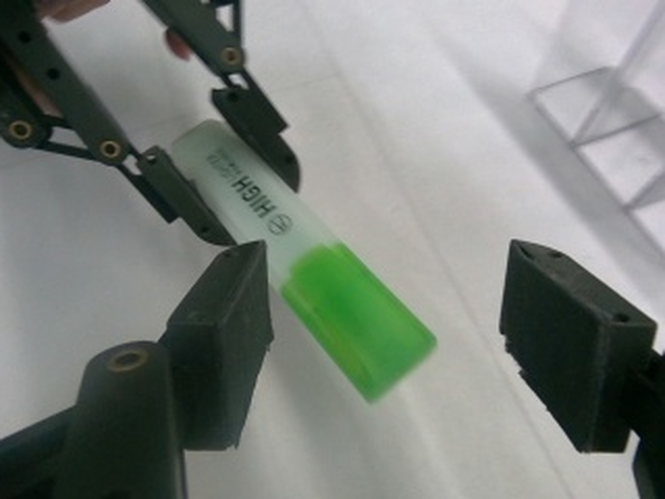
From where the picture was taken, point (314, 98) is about 247 millimetres away.
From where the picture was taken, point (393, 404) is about 169 millimetres away.
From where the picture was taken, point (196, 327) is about 68 millimetres away.
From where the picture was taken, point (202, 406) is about 70 millimetres away.
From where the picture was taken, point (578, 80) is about 244 millimetres away.
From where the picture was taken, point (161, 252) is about 204 millimetres away.
